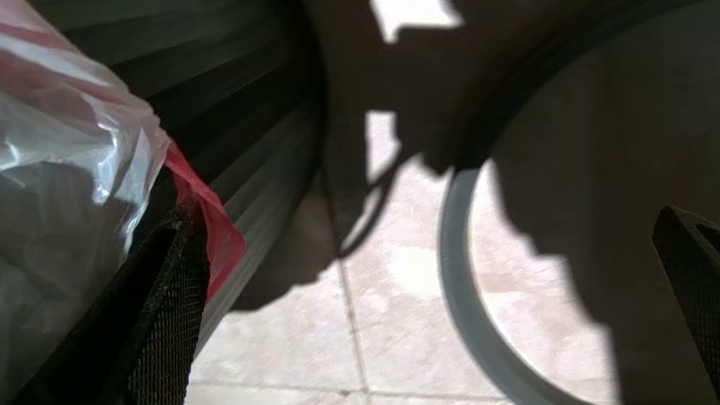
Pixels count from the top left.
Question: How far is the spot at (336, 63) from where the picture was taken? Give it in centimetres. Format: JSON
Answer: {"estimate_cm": 28}

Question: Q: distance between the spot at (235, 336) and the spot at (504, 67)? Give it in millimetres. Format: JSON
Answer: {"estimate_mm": 237}

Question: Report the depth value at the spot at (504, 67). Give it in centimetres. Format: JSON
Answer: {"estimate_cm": 26}

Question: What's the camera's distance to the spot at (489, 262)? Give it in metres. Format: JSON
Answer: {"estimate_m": 0.30}

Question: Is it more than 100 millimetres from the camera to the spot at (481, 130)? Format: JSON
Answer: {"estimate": true}

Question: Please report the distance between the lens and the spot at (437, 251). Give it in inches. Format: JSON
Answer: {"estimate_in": 12}

